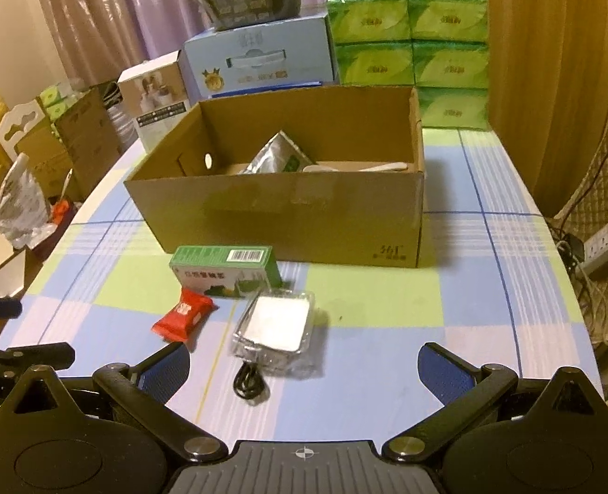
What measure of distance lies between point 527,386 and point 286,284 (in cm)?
32.9

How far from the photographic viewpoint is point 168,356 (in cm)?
10.7

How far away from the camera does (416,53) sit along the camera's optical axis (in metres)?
0.493

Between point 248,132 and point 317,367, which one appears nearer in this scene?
point 317,367

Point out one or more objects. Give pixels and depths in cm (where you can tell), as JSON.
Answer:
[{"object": "silver foil pouch", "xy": [277, 156], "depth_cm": 47.4}, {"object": "red snack packet", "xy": [183, 321], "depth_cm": 34.4}, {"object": "green carton", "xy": [225, 267], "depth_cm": 35.1}, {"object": "white spoon", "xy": [391, 167]}, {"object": "open cardboard box", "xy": [286, 214], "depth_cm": 35.7}]

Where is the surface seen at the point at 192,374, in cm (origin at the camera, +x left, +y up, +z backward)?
(11.4, -12.8, -32.5)

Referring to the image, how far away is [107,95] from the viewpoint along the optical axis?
1396 mm

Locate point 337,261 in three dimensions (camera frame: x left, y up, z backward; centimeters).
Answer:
(-3.8, -1.6, -39.6)

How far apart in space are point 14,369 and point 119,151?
1.601 m

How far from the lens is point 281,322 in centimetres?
31.1

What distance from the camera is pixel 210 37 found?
54.9 centimetres

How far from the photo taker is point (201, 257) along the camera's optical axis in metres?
0.364

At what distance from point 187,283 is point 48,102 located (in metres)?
1.506

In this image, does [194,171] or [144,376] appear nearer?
[144,376]

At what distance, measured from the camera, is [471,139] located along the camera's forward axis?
54.7 cm

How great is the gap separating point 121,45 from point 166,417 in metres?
1.932

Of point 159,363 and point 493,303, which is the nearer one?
point 159,363

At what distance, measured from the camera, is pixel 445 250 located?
0.387 m
